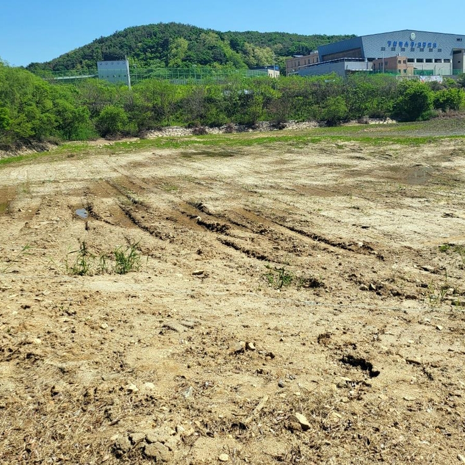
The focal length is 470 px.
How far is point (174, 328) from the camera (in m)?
5.50
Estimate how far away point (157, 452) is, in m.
3.44
